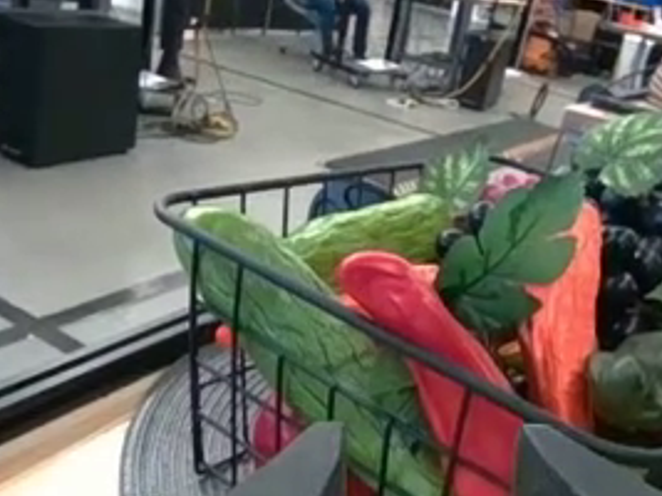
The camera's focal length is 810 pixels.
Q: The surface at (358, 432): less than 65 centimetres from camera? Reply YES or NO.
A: YES.
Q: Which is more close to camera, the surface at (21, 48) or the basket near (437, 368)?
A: The basket near (437, 368).
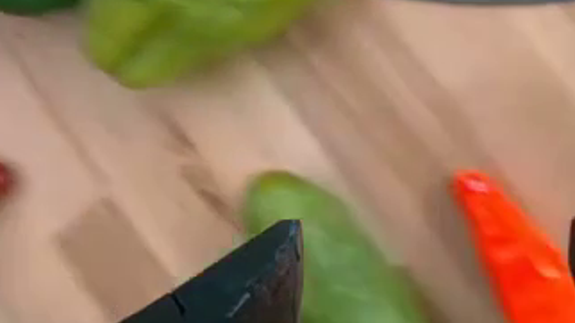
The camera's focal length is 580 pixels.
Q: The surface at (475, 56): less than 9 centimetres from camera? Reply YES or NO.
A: NO.
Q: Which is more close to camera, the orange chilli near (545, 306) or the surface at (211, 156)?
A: The orange chilli near (545, 306).
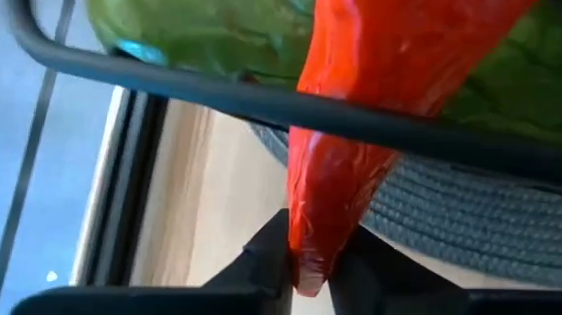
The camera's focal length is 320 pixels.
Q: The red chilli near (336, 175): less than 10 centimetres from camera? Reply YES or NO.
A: YES.
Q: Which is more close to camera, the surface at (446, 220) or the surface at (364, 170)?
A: The surface at (364, 170).
